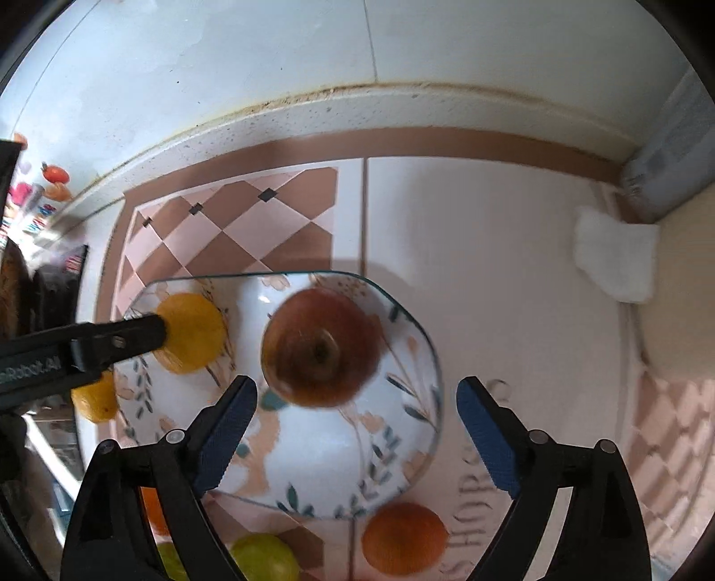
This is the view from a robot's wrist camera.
Question: What's the distance to the surface at (361,68) from the camera position? In centimetres, please. Answer in a sentence.
Answer: By my estimate, the surface at (361,68) is 15.7cm from the camera.

Question: What's the distance to the surface at (278,82) from the camera position? In centimetres, please. Answer in a sentence.
Answer: By my estimate, the surface at (278,82) is 16.7cm from the camera.

Question: What's the distance to the surface at (281,75) from the camera position? In centimetres, please. Answer in a sentence.
Answer: By my estimate, the surface at (281,75) is 16.1cm from the camera.

Question: What's the distance to the surface at (561,204) from the camera position? In centimetres, please. Answer in a sentence.
Answer: By my estimate, the surface at (561,204) is 17.6cm from the camera.

